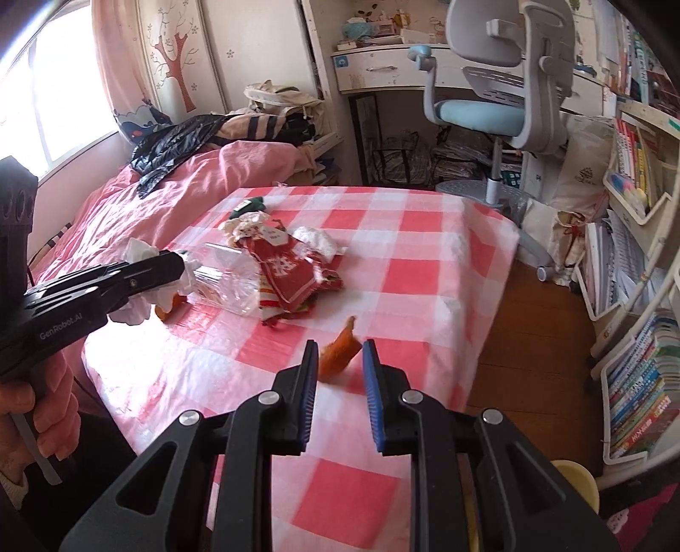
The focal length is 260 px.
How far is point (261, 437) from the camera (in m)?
0.060
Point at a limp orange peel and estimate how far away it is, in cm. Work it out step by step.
Position in the image: (338, 355)
Endpoints: (330, 343), (350, 361)
Size in pixels = √((350 − 330)² + (361 − 343)²) = 27 px
True size ≈ 1.8 cm
Distance = focal length × true size / size in pixels = 260 × 1.8 / 27 = 17.3 cm
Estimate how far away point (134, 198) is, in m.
0.592
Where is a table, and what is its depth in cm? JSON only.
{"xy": [425, 271], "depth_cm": 26.2}
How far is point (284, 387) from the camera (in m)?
0.087
